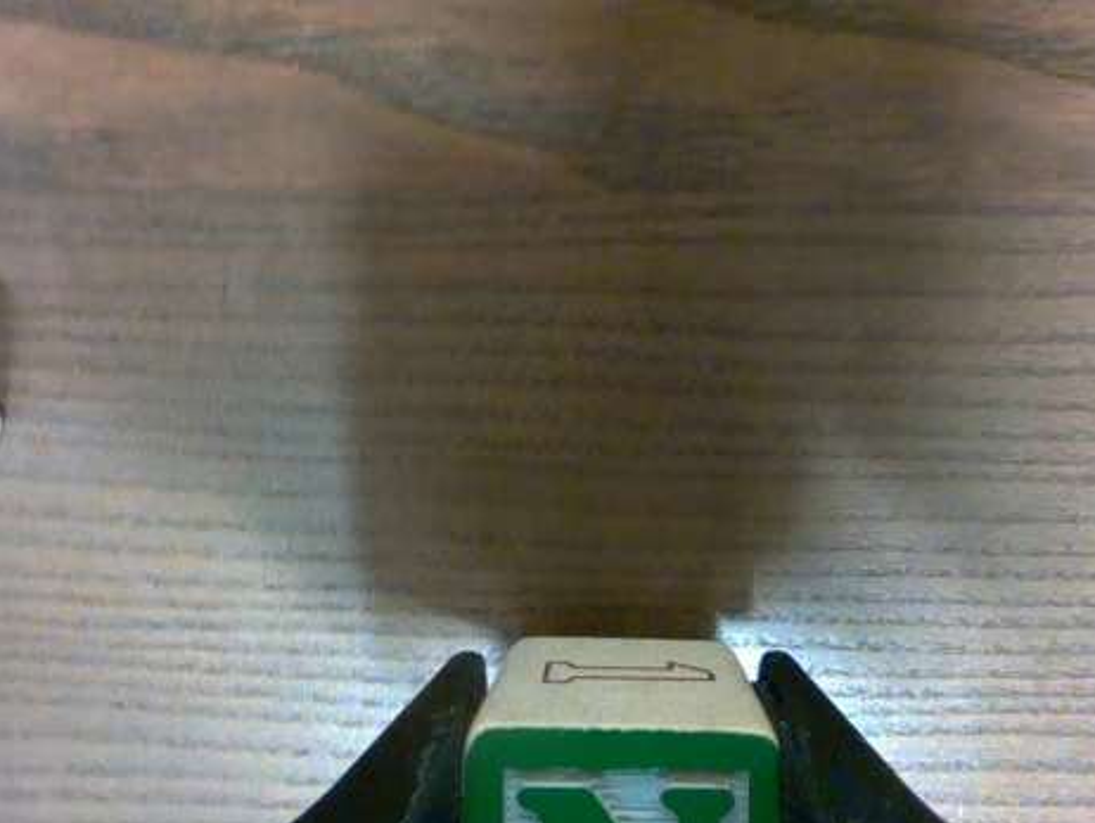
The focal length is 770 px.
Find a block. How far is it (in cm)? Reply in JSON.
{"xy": [619, 745], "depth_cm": 7.1}
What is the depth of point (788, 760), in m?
0.07
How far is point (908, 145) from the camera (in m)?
0.10
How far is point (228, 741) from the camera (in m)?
0.11
